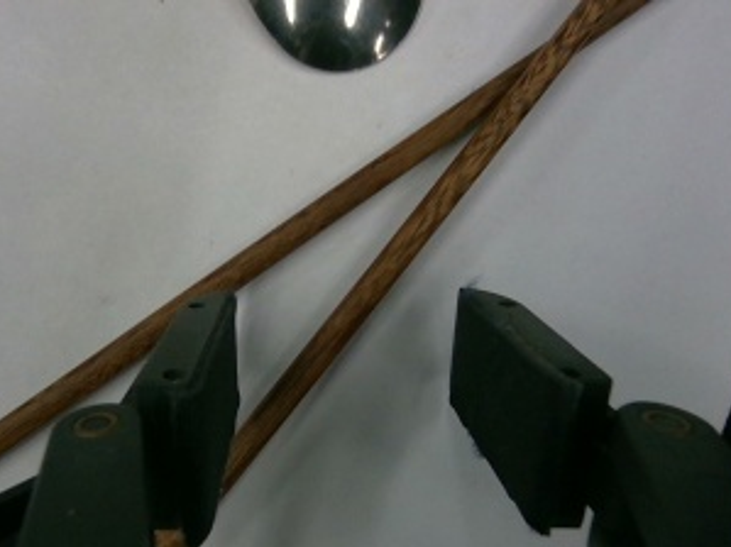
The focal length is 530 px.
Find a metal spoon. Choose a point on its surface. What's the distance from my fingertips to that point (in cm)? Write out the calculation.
Where the fingertips would meet: at (348, 328), depth ≈ 11.4 cm
Metal spoon: at (341, 35), depth ≈ 11.1 cm
Ahead = object depth - fingertip depth = 11.1 - 11.4 = -0.3 cm
Right of the fingertips ≈ -0.2 cm
Down from the fingertips ≈ -6.2 cm
Straight-line distance = √(ahead² + right² + down²) = √((-0.3)² + (-0.2)² + (-6.2)²) = 6.2 cm
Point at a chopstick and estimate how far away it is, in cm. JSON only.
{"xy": [570, 40], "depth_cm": 10.5}
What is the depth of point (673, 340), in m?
0.111
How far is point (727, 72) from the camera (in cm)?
10.8
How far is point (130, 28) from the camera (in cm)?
11.5
